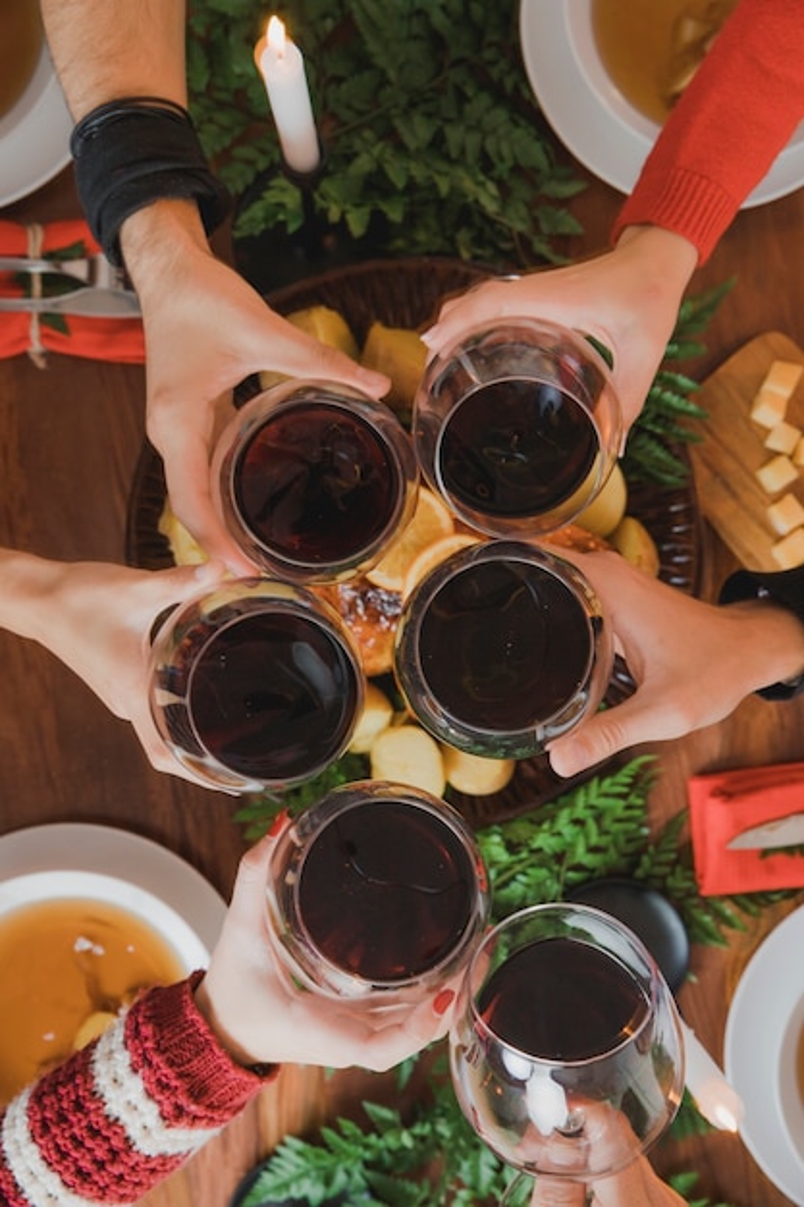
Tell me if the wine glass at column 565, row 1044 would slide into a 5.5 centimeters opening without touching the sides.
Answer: no
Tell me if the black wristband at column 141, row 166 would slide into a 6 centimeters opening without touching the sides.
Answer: no
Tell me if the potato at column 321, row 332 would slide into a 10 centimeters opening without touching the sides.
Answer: yes
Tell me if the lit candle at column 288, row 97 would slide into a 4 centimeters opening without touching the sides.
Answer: yes
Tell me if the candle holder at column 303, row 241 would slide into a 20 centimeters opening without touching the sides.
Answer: yes
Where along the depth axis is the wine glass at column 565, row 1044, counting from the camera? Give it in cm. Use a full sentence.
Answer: The z-distance from the camera to the wine glass at column 565, row 1044 is 81.6 centimeters.
